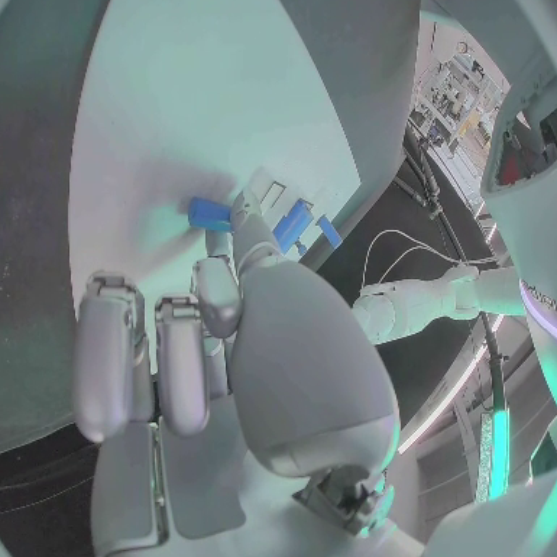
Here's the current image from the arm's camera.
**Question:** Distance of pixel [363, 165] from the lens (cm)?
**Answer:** Roughly 28.1 centimetres.

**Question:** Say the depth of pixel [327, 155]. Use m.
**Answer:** Roughly 0.179 metres.

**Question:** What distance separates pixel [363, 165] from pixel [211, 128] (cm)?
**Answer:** Roughly 27.7 centimetres.

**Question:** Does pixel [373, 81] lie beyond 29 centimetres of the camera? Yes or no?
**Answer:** No.

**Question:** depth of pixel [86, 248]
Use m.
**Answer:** Roughly 0.069 metres.

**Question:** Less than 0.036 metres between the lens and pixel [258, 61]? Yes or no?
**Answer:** No.

